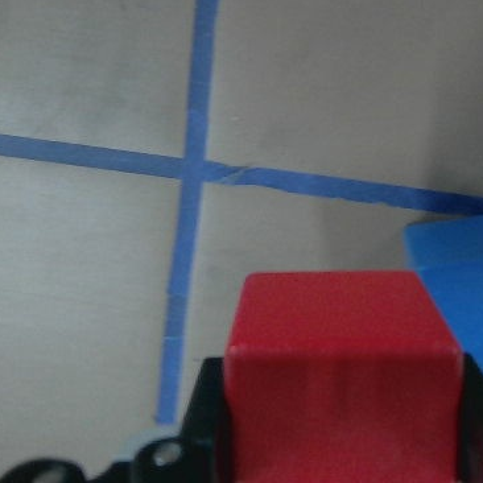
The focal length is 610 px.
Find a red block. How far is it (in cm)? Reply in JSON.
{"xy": [345, 360], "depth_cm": 12.5}
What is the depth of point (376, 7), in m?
0.256
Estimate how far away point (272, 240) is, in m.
0.282
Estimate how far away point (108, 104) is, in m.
0.271
